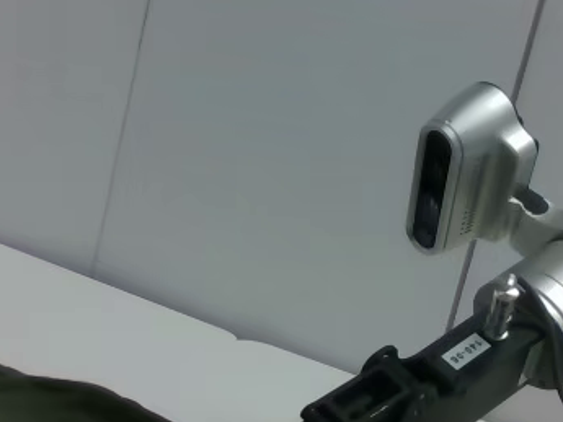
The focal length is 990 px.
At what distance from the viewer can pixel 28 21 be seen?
107.6cm

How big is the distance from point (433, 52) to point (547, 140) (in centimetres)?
12.7

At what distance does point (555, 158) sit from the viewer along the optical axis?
0.870 m

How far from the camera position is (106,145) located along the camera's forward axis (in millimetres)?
1043

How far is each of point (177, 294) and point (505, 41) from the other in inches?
15.66

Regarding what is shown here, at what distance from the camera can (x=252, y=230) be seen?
979 mm

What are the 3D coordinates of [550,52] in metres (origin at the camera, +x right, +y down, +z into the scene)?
(0.225, -0.133, 0.872)

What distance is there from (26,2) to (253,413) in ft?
1.855

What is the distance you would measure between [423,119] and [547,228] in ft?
1.143

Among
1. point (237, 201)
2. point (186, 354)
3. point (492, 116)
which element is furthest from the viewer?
point (237, 201)

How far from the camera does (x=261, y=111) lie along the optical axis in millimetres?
973

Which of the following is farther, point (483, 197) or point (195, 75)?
point (195, 75)

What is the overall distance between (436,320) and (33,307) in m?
0.362

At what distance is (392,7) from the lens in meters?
0.923

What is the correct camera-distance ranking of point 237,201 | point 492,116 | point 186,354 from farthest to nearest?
point 237,201 → point 186,354 → point 492,116

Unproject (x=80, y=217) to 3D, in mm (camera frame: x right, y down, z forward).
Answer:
(-216, 7, 1058)

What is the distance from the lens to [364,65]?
3.060ft

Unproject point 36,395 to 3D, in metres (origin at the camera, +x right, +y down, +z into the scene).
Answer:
(-0.163, 0.123, 0.650)

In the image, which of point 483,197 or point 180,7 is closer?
point 483,197

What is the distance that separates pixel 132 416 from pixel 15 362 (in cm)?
13.1

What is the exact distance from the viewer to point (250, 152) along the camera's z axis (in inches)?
38.52

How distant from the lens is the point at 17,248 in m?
1.089

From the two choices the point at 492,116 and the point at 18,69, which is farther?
the point at 18,69
